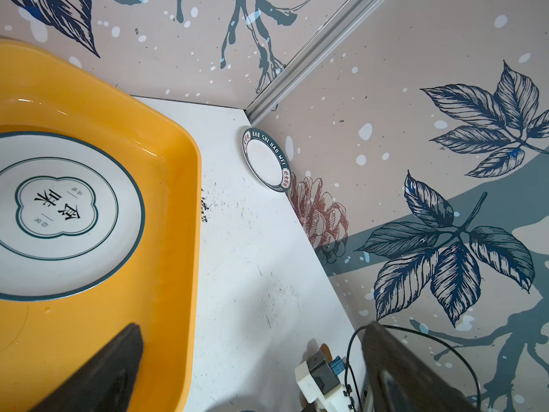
**Is it more than 40 centimeters from the camera to the ringed plate at x=30, y=214?**
nope

**Is it more than 80 centimeters from the camera to the spot at x=472, y=80?**
nope

**Is it more than 30 centimeters from the camera to the spot at x=292, y=60?**
yep

**Is it more than 70 centimeters from the camera to the spot at x=97, y=74?**
nope

**Is it more than 20 centimeters from the camera to the spot at x=131, y=33?**
yep

**Is it more than 44 centimeters from the camera to the spot at x=294, y=179?**
yep

**The spot at x=248, y=174 closer than the spot at x=227, y=21?**
nope

